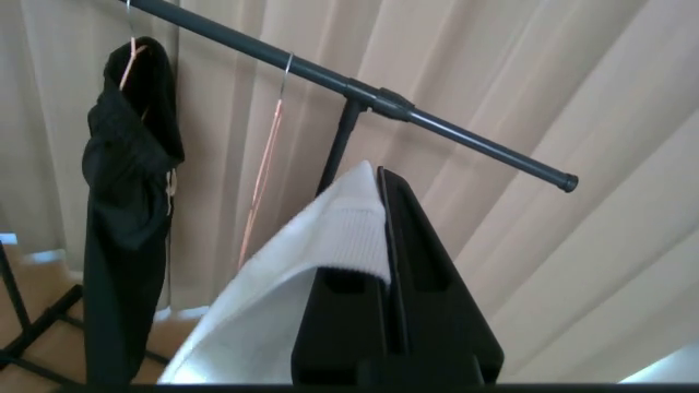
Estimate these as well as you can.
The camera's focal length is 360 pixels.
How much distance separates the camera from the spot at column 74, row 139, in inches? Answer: 38.4 inches
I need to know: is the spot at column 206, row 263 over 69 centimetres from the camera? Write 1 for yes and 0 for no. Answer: 1
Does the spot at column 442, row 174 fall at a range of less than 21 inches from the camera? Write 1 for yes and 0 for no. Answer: 0
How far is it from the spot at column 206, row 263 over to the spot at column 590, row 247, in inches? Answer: 44.7 inches
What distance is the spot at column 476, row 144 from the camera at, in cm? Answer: 45.9 centimetres
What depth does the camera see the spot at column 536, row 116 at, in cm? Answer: 67.8 centimetres
